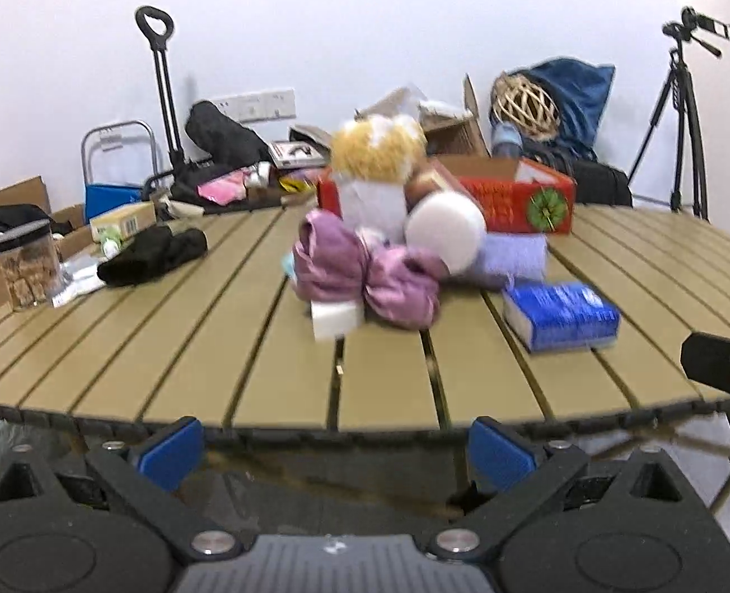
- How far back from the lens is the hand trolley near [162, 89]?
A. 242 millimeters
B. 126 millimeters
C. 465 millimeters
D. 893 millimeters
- D
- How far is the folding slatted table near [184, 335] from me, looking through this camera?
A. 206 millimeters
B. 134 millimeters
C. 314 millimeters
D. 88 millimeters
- C
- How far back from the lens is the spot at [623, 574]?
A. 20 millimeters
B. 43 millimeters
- B
